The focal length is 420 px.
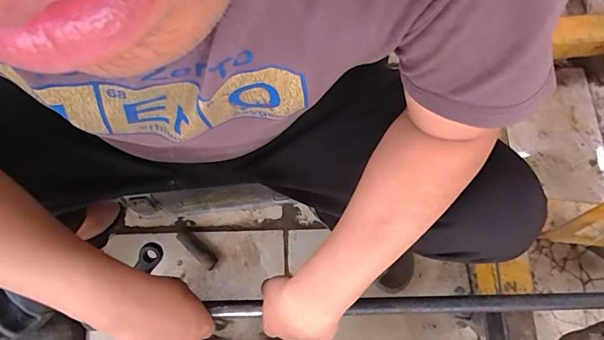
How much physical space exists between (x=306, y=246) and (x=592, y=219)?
52.9cm

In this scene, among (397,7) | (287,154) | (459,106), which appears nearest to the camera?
(397,7)

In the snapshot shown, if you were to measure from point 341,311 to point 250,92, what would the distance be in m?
0.237

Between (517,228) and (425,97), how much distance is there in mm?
228

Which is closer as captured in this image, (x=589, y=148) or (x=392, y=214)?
(x=392, y=214)

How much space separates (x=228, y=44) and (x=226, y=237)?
0.693 m

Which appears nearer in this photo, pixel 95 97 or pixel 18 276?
pixel 95 97

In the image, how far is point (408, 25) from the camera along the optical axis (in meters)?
0.234

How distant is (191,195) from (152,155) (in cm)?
26.2

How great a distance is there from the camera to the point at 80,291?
380 mm

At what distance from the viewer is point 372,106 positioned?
47.9cm

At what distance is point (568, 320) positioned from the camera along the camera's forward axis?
0.912 m

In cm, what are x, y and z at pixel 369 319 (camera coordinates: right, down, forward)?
(14.4, 31.9, 89.1)

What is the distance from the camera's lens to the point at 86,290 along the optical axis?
0.382 metres

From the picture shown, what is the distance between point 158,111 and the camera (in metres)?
0.339

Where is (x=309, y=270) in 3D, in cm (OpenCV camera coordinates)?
(0.7, 10.1, 42.1)

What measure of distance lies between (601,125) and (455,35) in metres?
1.032

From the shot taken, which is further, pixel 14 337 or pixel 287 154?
pixel 14 337

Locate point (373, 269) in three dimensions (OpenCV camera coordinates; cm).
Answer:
(7.0, 9.8, 41.3)

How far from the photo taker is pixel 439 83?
297 mm

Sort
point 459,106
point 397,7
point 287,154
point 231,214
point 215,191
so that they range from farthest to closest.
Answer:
1. point 231,214
2. point 215,191
3. point 287,154
4. point 459,106
5. point 397,7

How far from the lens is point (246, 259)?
893 mm

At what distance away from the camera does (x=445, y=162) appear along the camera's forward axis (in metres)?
0.389
